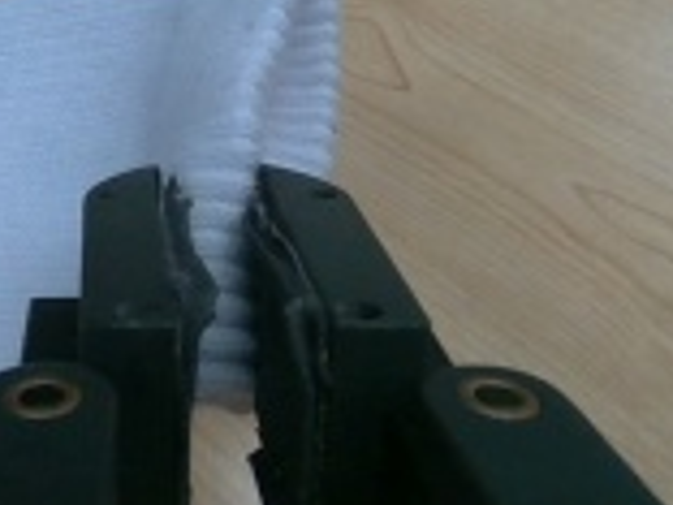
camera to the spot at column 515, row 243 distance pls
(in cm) 18.7 centimetres
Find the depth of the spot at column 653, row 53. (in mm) 213 millimetres
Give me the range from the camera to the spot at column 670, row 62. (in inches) 8.4 inches
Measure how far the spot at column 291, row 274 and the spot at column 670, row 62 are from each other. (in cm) 15.0 centimetres
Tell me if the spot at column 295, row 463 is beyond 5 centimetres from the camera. Yep
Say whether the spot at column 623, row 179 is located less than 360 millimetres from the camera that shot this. Yep
